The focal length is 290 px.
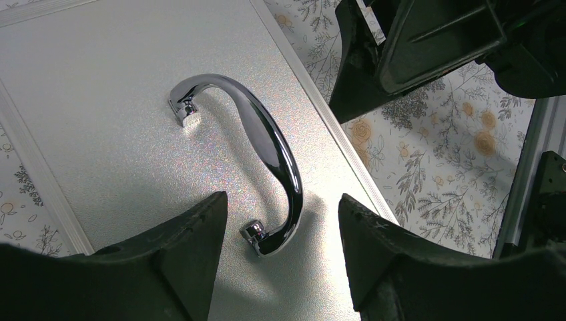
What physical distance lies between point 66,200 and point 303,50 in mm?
315

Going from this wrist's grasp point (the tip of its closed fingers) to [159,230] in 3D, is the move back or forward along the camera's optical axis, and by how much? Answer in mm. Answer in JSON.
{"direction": "back", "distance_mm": 56}

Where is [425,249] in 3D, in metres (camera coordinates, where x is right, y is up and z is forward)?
(0.038, -0.023, 0.077)

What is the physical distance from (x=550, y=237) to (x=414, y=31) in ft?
1.366

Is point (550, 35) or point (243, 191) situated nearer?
point (243, 191)

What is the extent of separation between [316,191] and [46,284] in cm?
14.2

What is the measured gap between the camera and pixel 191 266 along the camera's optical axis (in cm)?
9.5

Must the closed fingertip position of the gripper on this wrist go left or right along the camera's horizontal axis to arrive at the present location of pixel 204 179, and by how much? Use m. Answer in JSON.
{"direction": "left", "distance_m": 0.042}

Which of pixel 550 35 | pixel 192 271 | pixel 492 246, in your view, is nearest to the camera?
pixel 192 271

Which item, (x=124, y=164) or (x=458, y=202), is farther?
(x=458, y=202)

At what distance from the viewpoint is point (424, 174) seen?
38.2cm

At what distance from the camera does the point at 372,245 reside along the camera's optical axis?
91 mm

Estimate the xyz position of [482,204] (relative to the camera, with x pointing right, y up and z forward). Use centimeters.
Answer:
(27.6, -5.7, 39.7)

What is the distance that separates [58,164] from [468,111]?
0.488m

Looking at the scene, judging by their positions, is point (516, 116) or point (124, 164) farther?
point (516, 116)

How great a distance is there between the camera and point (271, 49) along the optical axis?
184mm

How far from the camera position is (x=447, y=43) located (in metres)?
0.171

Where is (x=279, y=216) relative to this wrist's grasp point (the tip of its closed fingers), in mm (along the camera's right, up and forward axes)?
(0, -12, 18)

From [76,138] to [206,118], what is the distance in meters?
0.067

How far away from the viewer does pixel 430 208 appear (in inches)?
14.72

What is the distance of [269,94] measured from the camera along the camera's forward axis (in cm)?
17.8

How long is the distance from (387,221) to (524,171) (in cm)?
46.2

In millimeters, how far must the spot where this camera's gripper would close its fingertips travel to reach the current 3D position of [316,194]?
32

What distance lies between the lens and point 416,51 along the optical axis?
6.52 inches

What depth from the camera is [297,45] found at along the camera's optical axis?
373 mm

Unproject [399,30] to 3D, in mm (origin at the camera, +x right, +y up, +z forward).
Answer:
(66, 77, 164)

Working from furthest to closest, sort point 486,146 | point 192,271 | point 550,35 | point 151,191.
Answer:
point 486,146, point 550,35, point 151,191, point 192,271
